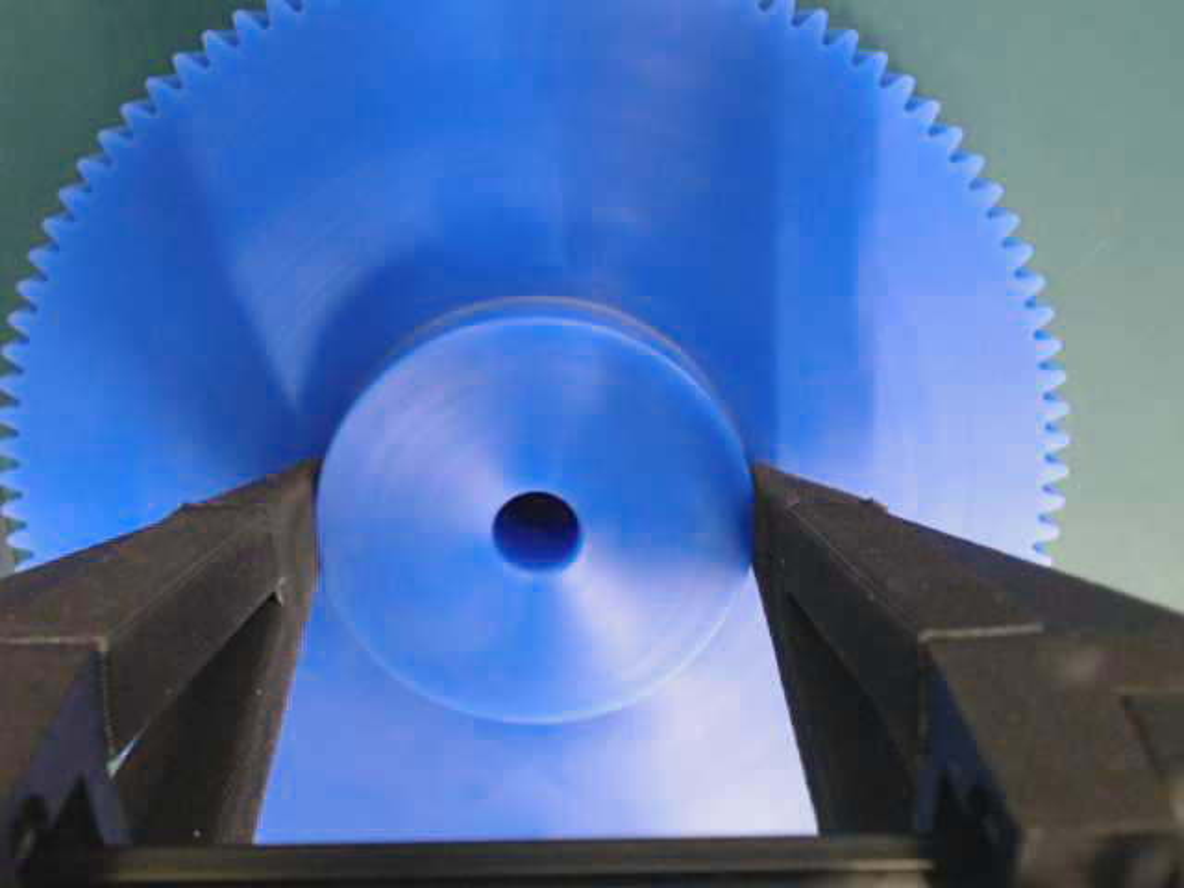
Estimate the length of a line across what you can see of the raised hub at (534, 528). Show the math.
Real span ≈ 6.2 cm
Edge pixels: (534, 300), (534, 720)
Span in pixels = 720 − 300 = 420 px
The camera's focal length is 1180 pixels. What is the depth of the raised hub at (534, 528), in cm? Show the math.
Depth = focal length × real span ÷ span in pixels = 1180 × 6.2 ÷ 420 = 17.4 cm
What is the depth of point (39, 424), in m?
0.174
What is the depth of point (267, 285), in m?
0.169
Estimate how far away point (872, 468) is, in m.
0.180
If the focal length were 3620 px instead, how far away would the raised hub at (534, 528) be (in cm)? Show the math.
Depth = focal length × real span ÷ span in pixels = 3620 × 6.2 ÷ 420 = 53.4 cm
